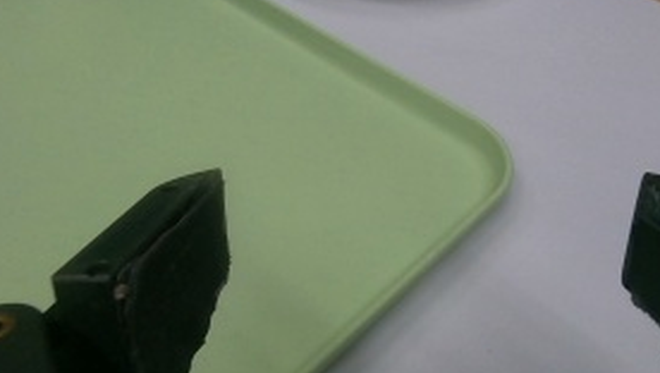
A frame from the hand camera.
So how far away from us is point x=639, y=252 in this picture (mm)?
I'd say 84 millimetres.
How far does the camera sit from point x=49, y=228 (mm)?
Close to 204 millimetres.
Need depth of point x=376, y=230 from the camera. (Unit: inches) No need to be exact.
Around 8 inches.
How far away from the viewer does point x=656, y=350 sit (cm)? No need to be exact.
The camera is 17 centimetres from point x=656, y=350.
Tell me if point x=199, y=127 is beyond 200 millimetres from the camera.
yes
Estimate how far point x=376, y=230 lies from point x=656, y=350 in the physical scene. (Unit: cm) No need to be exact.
11 centimetres
